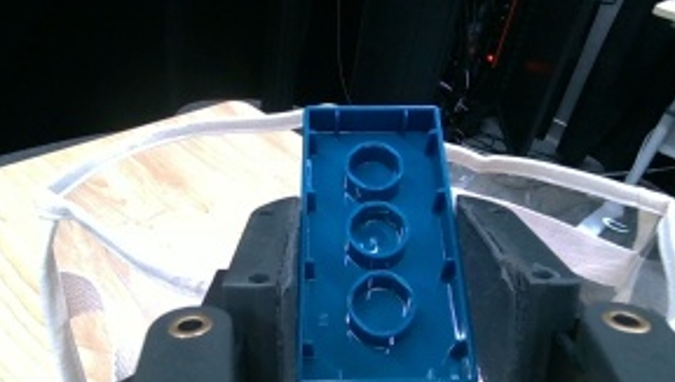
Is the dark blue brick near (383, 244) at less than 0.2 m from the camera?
yes
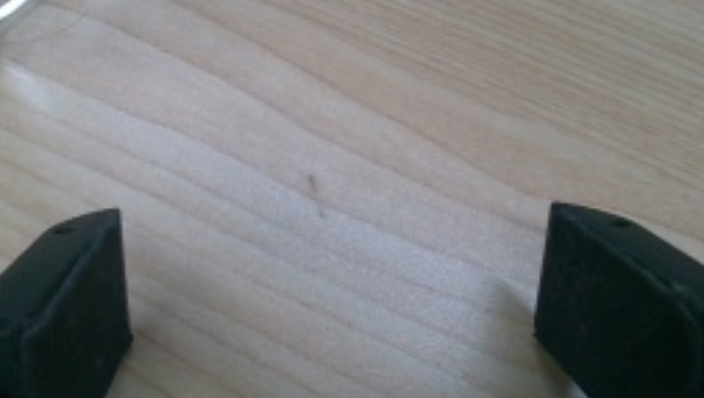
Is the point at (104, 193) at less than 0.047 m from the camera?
no
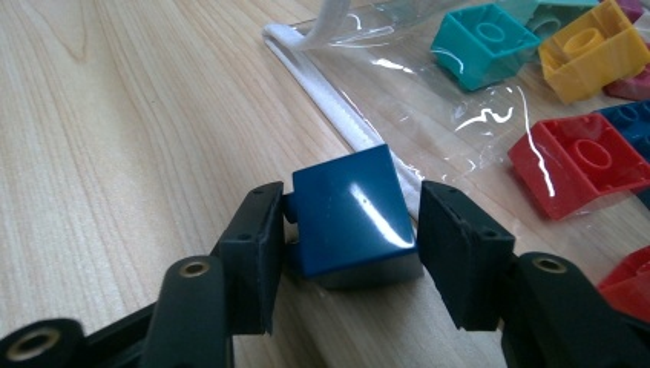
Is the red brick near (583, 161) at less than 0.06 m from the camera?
no
